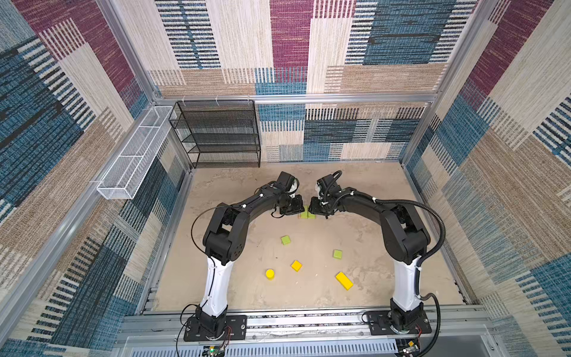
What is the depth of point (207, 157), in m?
1.221
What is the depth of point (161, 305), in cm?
79.9
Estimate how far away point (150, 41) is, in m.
0.792
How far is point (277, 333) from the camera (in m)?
0.742
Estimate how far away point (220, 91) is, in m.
0.944
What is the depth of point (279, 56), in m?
0.836
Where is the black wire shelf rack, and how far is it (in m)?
(213, 134), 1.126 m
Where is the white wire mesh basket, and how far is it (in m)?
(128, 167), 0.753 m
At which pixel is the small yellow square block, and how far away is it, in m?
(296, 265), 0.873 m
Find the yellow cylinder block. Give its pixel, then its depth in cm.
(270, 274), 83.5 cm
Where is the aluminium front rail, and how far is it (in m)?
(467, 332), 0.739 m
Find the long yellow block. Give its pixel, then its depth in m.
(341, 277), 0.846 m
